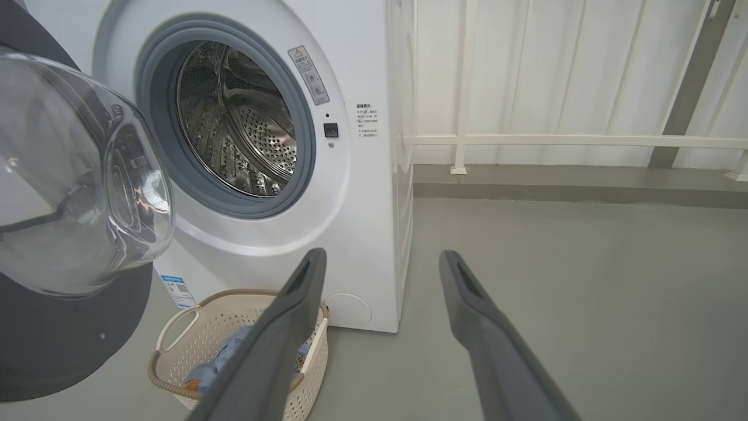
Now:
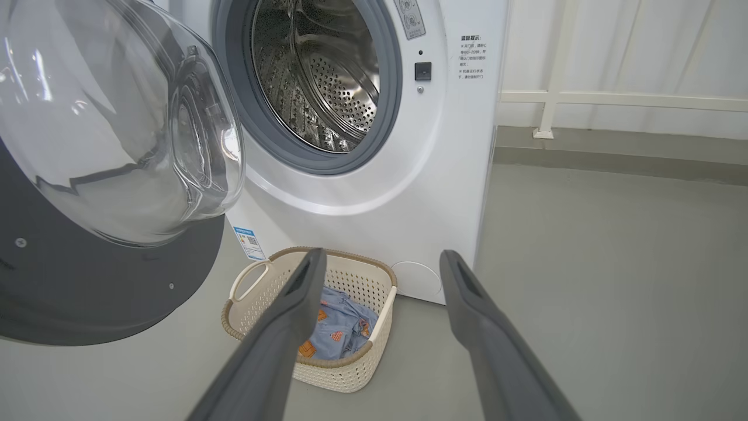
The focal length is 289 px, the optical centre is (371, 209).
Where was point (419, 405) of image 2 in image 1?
out of view
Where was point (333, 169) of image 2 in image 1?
[262, 212]
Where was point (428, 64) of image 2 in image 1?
[334, 124]
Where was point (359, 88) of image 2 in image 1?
[287, 136]
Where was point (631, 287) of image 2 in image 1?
[533, 297]
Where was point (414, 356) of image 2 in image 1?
[348, 385]
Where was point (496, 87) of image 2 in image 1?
[389, 142]
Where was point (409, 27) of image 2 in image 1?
[315, 95]
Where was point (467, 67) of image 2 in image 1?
[364, 128]
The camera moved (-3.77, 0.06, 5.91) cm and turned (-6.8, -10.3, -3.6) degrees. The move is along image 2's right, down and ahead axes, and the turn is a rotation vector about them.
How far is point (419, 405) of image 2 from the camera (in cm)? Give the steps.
Same point in image 1: out of view, so can't triangulate
Depth ~ 44.2 cm
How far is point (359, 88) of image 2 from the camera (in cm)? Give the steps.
Same point in image 1: (287, 136)
Lens distortion: small
With the camera's turn undone = (287, 136) rotated by (6.8, 10.3, 3.6) degrees = (345, 98)
Parallax in x = 345 - 359 = -14 px
Pixels from centre = 345 - 371 = -26 px
Depth = (focal length * move right - pixels from centre * move ahead) / parallax = (289 * (-3.77) - (-26) * 5.91) / (-14) = (-1089.53 - (-153.66)) / (-14) = -935.87 / (-14) = 66.8 cm
